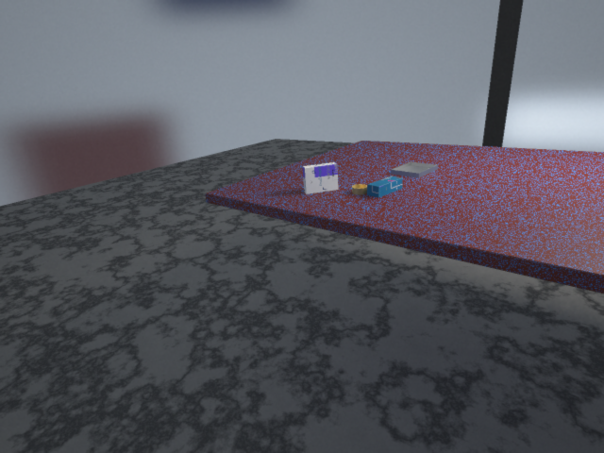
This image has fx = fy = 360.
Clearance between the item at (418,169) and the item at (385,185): 0.11 m
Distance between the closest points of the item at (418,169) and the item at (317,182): 0.21 m
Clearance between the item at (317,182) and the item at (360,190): 0.05 m
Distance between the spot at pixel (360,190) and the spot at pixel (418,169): 0.30 m
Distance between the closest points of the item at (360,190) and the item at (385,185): 0.01 m
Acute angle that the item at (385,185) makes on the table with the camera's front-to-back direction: 50°
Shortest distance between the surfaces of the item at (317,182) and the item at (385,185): 0.10 m
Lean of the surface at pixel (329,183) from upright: 0°
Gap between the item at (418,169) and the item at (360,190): 0.19 m
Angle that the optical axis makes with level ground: 22°
